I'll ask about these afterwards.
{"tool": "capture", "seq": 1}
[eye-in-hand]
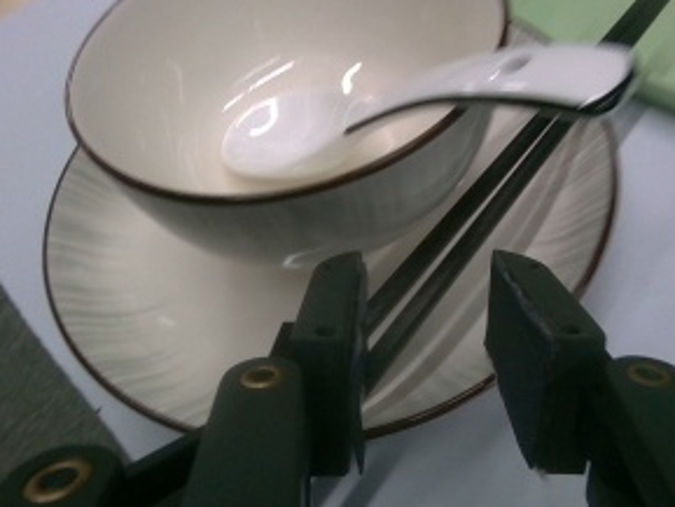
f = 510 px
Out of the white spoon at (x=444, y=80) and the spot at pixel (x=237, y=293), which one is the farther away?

The spot at pixel (x=237, y=293).

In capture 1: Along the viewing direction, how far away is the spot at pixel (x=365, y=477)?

14.0 cm.

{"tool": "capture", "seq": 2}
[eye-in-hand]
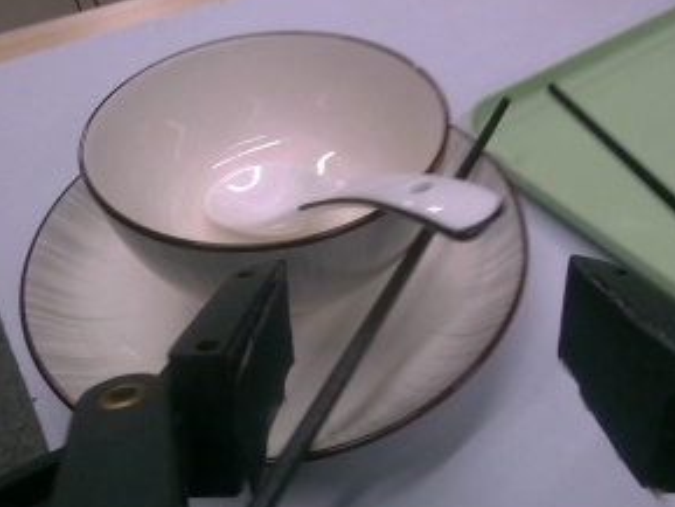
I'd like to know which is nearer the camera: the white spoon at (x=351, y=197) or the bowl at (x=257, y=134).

The white spoon.

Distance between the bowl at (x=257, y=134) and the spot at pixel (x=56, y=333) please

10.3 cm.

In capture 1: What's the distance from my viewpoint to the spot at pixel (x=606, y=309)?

15.0 cm.

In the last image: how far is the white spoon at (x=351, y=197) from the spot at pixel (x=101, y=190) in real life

7.4 cm.

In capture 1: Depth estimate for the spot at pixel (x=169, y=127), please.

16.1 cm.

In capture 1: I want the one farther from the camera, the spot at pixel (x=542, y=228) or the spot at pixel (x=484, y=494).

The spot at pixel (x=542, y=228).

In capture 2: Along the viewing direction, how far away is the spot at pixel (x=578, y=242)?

21.9 cm.

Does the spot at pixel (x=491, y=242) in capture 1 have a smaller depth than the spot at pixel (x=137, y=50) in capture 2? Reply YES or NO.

YES.

